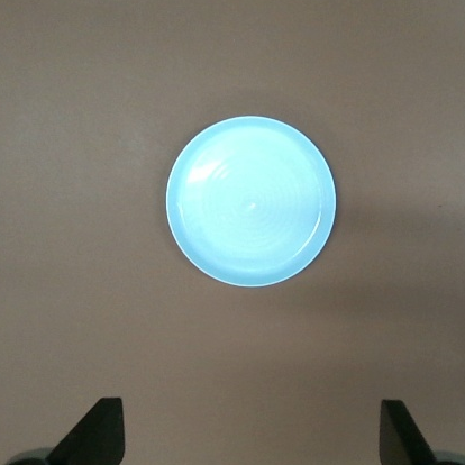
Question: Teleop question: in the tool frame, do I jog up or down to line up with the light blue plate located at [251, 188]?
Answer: up

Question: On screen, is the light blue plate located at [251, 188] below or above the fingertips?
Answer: above

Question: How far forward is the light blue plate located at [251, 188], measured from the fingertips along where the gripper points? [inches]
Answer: 13.1 in

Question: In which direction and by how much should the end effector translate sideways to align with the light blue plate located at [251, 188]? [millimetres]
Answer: left 21 mm

